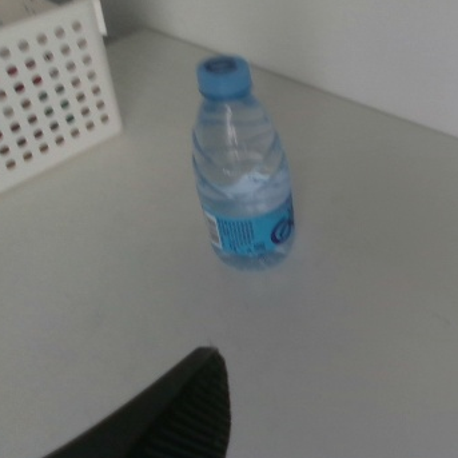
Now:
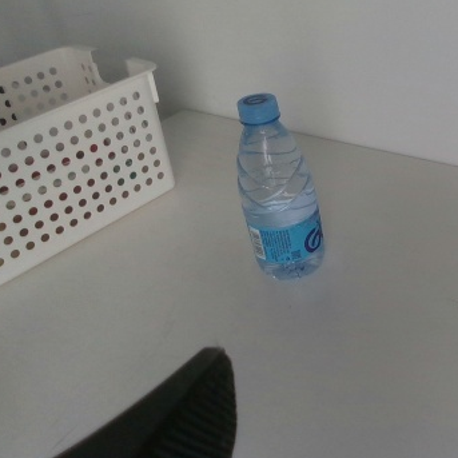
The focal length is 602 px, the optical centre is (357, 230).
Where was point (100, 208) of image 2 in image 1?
[27, 157]
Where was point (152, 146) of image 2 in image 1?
[96, 84]
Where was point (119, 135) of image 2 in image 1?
[53, 72]
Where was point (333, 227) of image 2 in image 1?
[306, 207]
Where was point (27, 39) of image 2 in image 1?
out of view
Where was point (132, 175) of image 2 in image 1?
[69, 118]
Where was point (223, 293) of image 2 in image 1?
[169, 283]
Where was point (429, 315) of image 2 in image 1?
[411, 339]
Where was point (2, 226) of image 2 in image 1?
out of view
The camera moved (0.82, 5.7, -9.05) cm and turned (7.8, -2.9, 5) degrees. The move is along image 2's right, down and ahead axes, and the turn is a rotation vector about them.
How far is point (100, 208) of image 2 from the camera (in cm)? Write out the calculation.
Same point in image 1: (27, 157)
Lens distortion: small
With the camera's turn undone = (27, 157) rotated by (-7.8, 2.9, -5) degrees = (65, 267)
Disparity in y = 267 − 208 = 59 px
Pixels from centre = 267 − 230 = 37 px
Depth = (focal length × move down − pixels from centre × move ahead) / disparity = (602 × 5.7 − 37 × (-9.05)) / 59 = (3431.4 − (-334.85)) / 59 = 3766.25 / 59 = 63.8 cm
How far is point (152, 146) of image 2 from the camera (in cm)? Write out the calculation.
Same point in image 1: (96, 84)
Lens distortion: small
With the camera's turn undone = (96, 84) rotated by (-7.8, 2.9, -5) degrees = (129, 191)
Disparity in y = 191 − 146 = 45 px
Pixels from centre = 191 − 230 = -39 px
Depth = (focal length × move down − pixels from centre × move ahead) / disparity = (602 × 5.7 − (-39) × (-9.05)) / 45 = (3431.4 − 352.95) / 45 = 3078.45 / 45 = 68.4 cm
